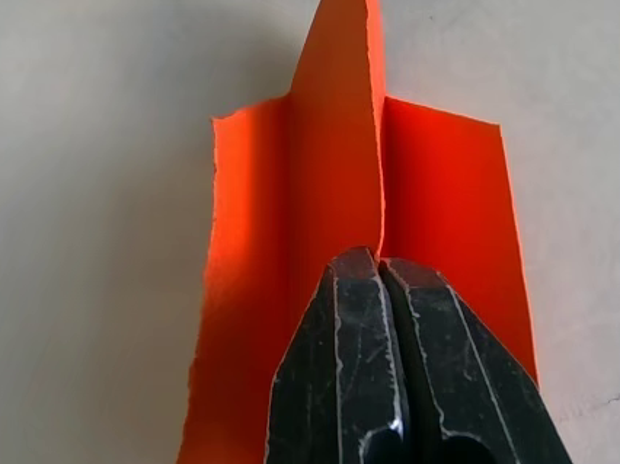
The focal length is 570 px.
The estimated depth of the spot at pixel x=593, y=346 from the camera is 5.2 in.
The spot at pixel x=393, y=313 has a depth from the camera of 3.0 in.
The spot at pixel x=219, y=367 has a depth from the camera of 4.5 in.
